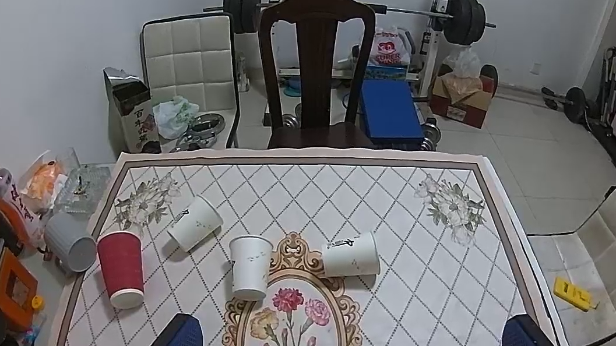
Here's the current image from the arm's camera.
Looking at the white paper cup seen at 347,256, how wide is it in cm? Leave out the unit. 6.0
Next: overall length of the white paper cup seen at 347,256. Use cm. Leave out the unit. 8.8
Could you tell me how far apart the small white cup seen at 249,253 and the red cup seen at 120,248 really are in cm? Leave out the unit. 23.2
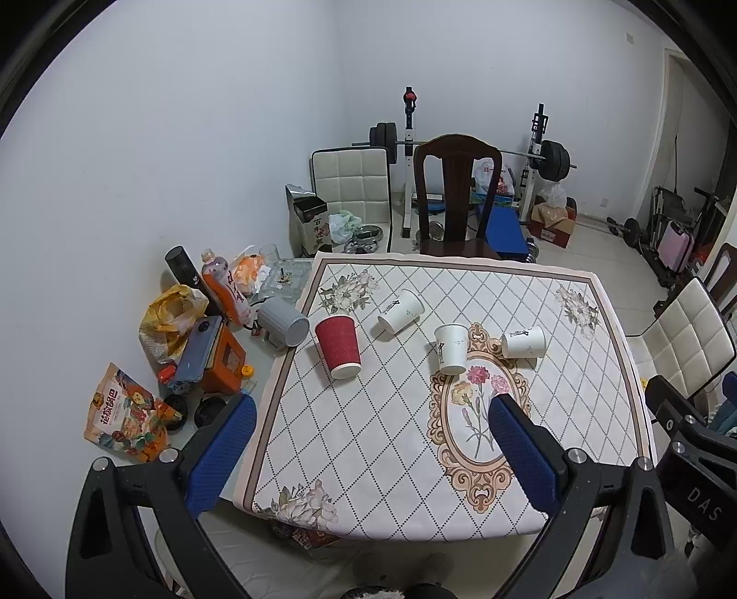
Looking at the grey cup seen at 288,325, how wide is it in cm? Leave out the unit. 8.0
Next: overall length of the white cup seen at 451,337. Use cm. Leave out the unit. 10.3
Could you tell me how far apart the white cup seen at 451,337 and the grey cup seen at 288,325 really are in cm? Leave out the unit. 34.6
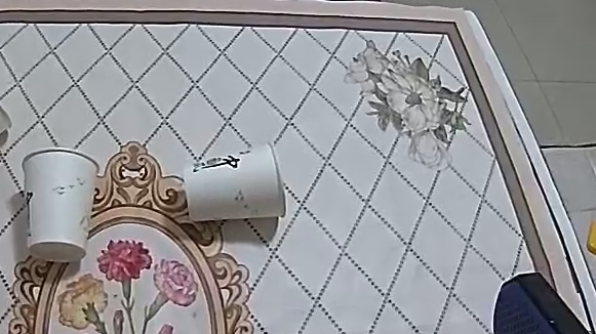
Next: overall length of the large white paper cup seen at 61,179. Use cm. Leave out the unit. 10.4
